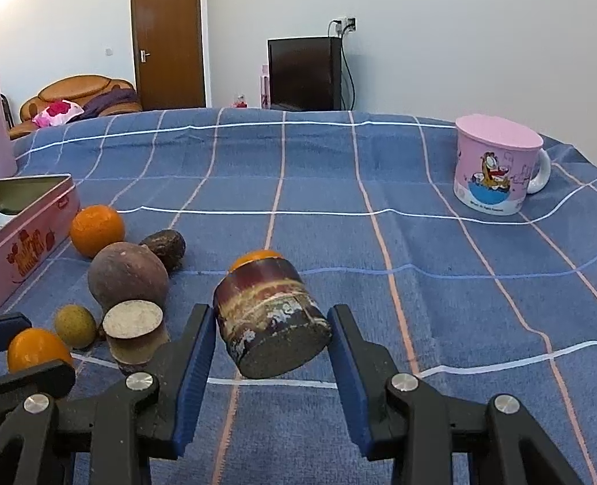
Looking at this photo, what's the depth of the spot at pixel (334,103)? In centimeters, please. Tell me briefly.

Roughly 157.6cm.

Need depth of the spot at pixel (266,409) from the camera. In centimeters, please. Tell me briefly.

Roughly 14.9cm.

Work out how far the spot at pixel (82,470) is from the camera's viewpoint. In centimeters, please. Tell me briefly.

10.7cm or so.

